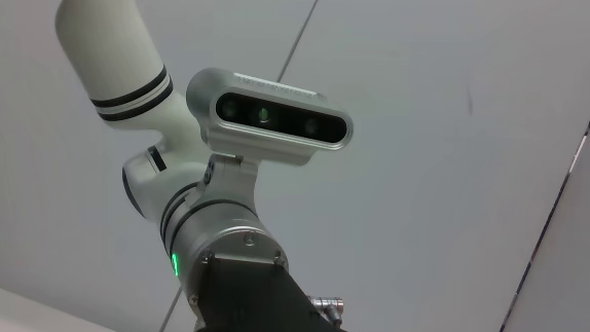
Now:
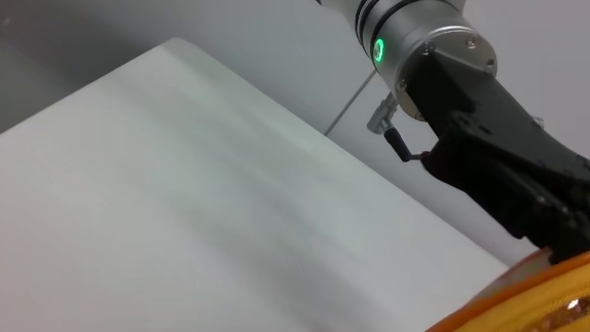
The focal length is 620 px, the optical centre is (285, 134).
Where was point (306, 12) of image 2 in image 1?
[114, 215]
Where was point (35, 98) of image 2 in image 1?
out of view
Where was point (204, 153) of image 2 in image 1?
out of view
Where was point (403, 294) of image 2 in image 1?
out of view
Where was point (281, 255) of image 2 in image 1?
out of view
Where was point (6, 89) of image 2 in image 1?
out of view
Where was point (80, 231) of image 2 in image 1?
out of view
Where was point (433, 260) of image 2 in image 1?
out of view
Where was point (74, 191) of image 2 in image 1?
out of view
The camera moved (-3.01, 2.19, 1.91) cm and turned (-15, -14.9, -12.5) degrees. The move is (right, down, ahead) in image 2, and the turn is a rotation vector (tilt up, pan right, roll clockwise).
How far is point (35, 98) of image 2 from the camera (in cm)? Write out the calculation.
In image 1: out of view, so can't triangulate
Depth ~ 94.5 cm
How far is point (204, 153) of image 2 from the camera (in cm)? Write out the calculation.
In image 1: out of view, so can't triangulate
Depth ~ 63.8 cm
